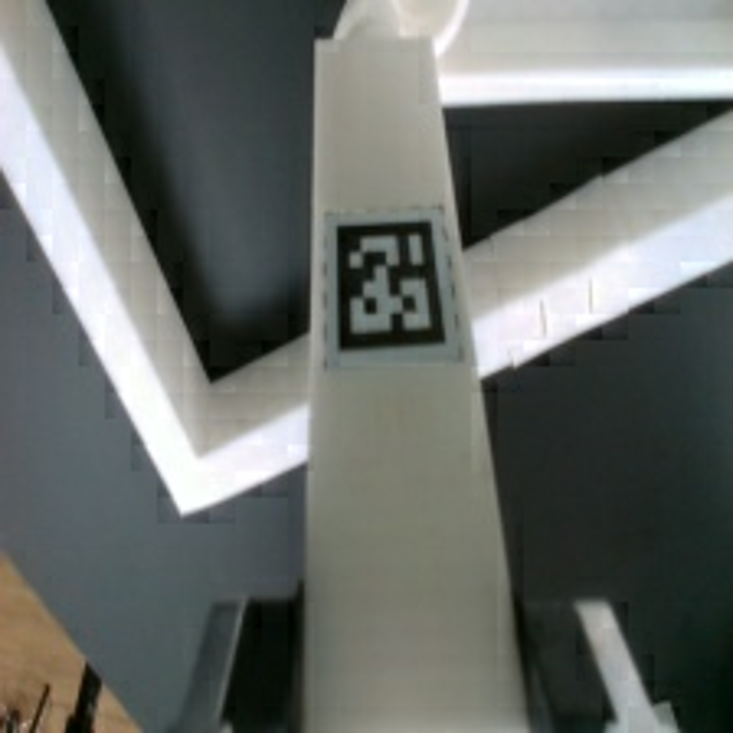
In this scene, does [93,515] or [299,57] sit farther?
[93,515]

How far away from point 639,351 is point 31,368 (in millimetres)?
322

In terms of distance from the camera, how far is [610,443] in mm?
306

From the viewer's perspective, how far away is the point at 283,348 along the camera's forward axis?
27.0 centimetres

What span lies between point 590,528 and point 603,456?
0.039 metres

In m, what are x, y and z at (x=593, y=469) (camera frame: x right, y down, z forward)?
(0.134, 0.037, 0.314)

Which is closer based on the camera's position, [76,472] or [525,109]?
[525,109]

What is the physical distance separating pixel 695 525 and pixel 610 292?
0.173m

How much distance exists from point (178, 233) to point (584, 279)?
184mm

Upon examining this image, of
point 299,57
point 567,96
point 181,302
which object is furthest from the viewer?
point 181,302

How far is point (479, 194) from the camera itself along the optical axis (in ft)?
0.787

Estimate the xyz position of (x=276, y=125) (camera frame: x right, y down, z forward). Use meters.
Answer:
(-0.041, -0.057, 0.224)

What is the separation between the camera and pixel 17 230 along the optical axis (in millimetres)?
239

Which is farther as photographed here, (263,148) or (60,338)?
(60,338)

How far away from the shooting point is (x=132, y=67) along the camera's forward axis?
0.699ft

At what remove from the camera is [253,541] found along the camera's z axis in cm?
33.2

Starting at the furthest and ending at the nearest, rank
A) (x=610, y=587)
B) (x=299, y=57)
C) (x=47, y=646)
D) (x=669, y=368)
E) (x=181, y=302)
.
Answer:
(x=47, y=646) > (x=610, y=587) > (x=669, y=368) > (x=181, y=302) > (x=299, y=57)

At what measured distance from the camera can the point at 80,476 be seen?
11.91 inches

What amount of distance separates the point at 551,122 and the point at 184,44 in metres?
0.156

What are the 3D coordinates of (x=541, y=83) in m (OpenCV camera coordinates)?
(0.061, -0.056, 0.185)

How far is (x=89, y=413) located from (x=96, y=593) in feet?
0.326

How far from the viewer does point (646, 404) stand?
0.965ft

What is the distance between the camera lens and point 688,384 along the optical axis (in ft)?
0.950
